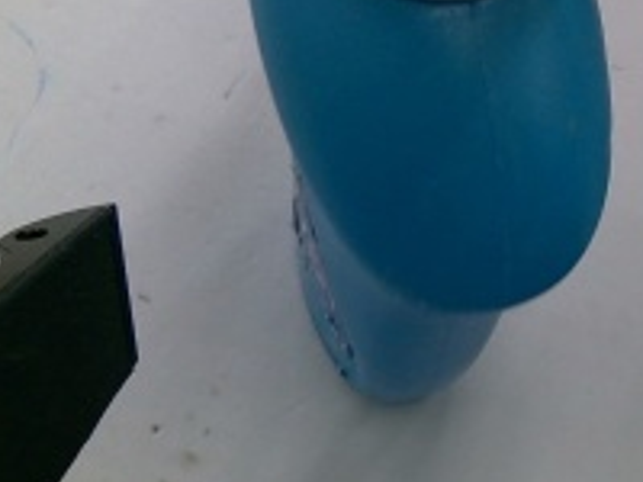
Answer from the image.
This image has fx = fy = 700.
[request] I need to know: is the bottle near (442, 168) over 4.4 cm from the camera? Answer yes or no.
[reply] Yes.
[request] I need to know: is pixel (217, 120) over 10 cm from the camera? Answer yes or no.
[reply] Yes.
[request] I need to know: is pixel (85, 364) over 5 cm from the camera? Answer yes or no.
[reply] Yes.
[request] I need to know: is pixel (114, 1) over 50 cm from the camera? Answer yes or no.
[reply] No.
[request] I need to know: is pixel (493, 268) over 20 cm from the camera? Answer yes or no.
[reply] No.
